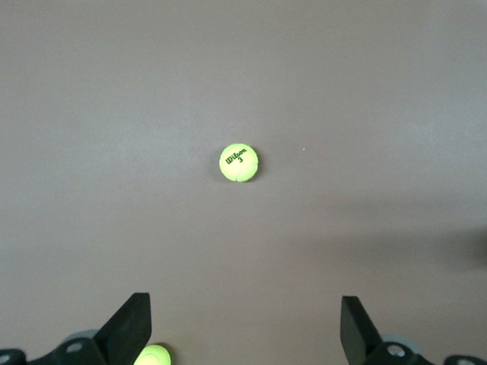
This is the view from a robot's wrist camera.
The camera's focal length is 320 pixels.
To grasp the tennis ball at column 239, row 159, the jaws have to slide left.
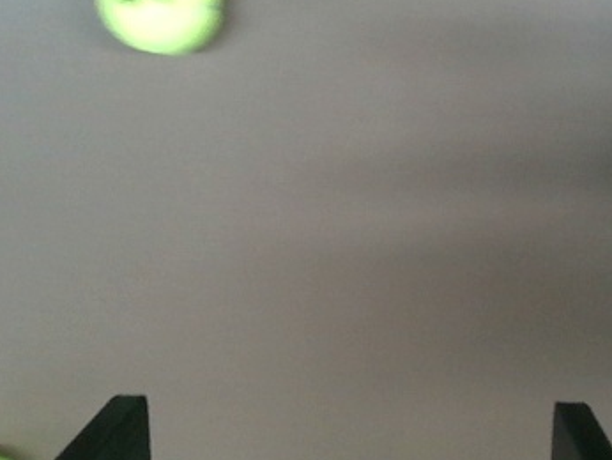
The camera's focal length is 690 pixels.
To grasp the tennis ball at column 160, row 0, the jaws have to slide left.
